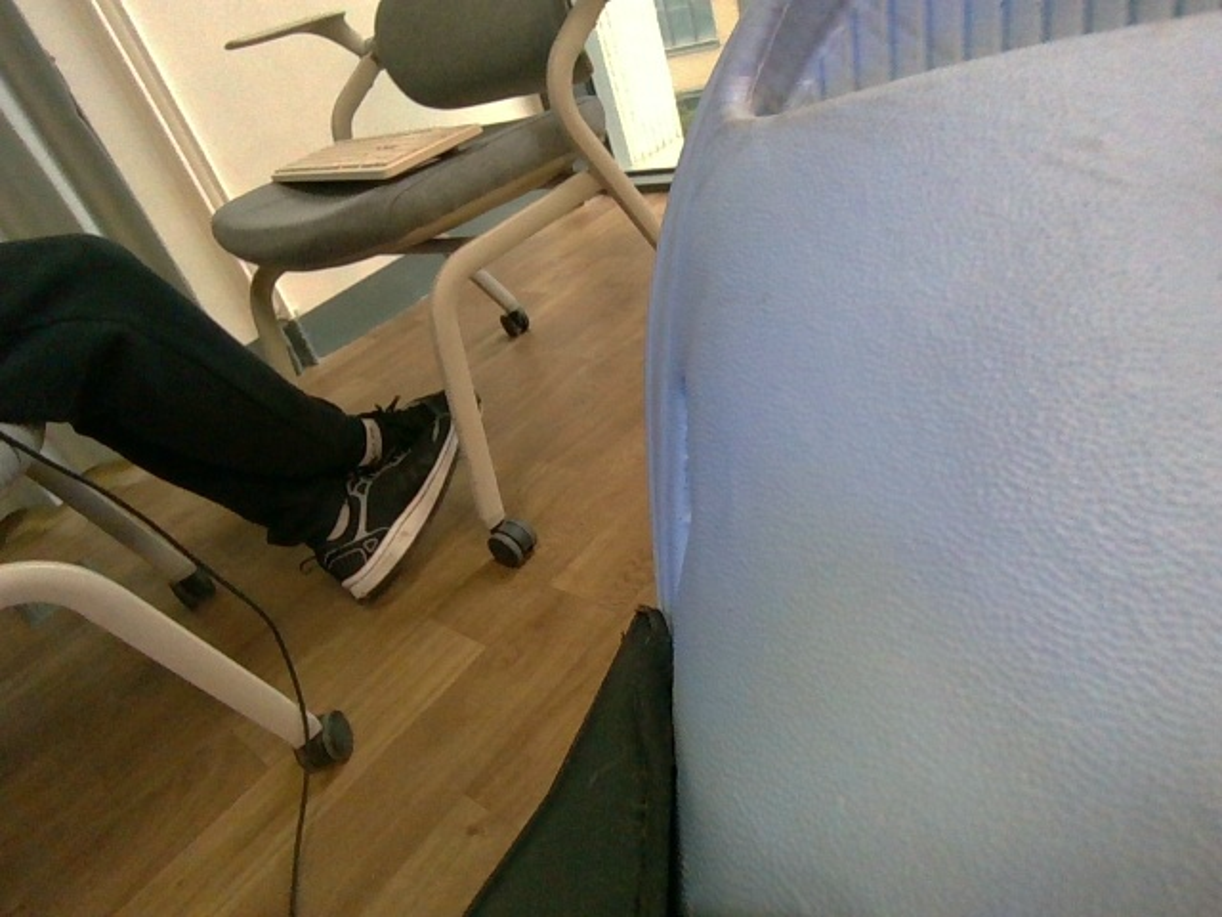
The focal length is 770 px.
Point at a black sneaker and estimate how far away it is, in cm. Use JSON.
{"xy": [396, 495], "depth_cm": 92.2}
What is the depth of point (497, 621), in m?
0.874
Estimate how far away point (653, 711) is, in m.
0.070
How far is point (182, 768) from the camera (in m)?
0.823
